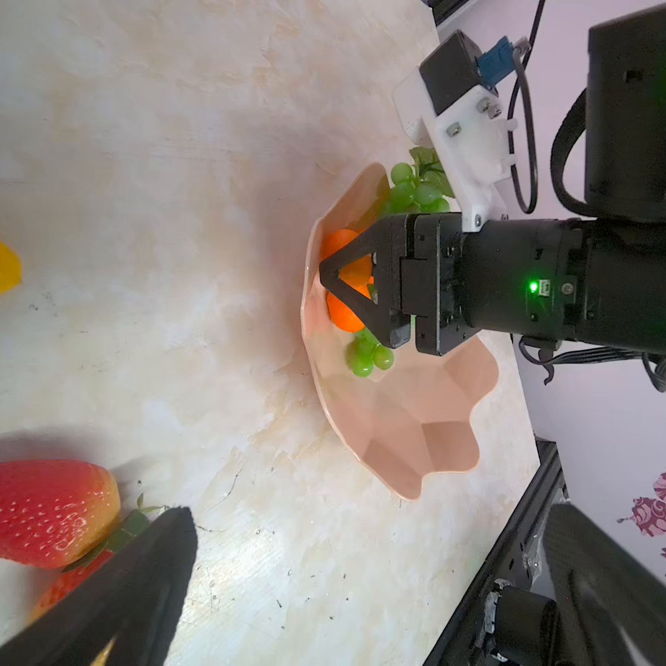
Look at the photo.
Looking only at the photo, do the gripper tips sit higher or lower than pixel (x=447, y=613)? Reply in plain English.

In the photo, the gripper tips appear higher than pixel (x=447, y=613).

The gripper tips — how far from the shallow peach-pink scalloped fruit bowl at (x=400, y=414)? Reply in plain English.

Distance from the fingertips to the shallow peach-pink scalloped fruit bowl at (x=400, y=414): 25 cm.

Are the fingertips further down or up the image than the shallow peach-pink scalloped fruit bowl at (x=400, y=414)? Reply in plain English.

In the image, the fingertips appear further down.

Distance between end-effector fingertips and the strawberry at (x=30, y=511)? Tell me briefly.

Distance from the fingertips to the strawberry at (x=30, y=511): 15 cm.

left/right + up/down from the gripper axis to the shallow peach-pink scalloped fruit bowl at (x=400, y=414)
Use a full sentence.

To line the gripper up with the shallow peach-pink scalloped fruit bowl at (x=400, y=414) in its own frame, it should move 3 cm to the right and 14 cm down.

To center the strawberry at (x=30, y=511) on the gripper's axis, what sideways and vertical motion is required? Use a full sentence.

The alignment correction needed for the strawberry at (x=30, y=511) in the gripper's own frame is 14 cm to the left and 4 cm down.

